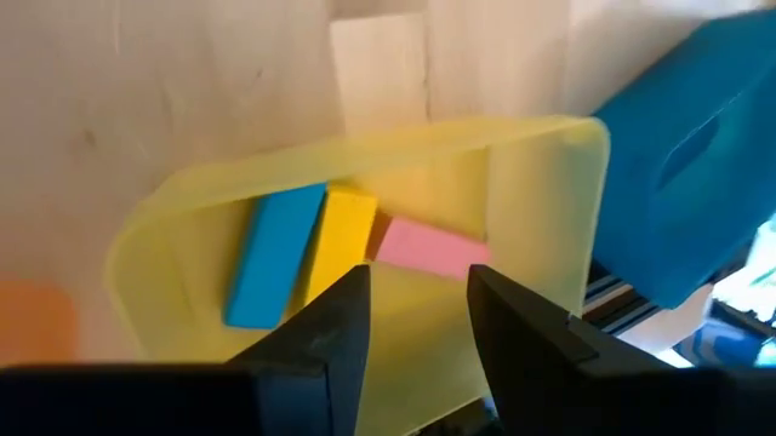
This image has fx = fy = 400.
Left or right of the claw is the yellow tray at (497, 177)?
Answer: Right
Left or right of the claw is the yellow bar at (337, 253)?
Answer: Left
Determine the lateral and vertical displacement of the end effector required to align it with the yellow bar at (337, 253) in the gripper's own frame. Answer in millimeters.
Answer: 33 millimeters left / 23 millimeters down
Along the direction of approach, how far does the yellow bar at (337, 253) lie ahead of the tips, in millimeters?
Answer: ~67 millimeters
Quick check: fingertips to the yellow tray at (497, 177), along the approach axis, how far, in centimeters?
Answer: ~13.2 centimeters
